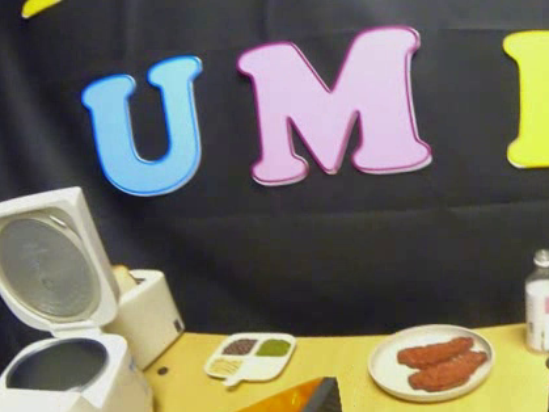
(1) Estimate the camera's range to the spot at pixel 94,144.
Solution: 0.990 meters
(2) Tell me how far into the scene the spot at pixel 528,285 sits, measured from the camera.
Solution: 0.532 meters
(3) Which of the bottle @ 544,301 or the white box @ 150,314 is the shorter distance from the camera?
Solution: The bottle
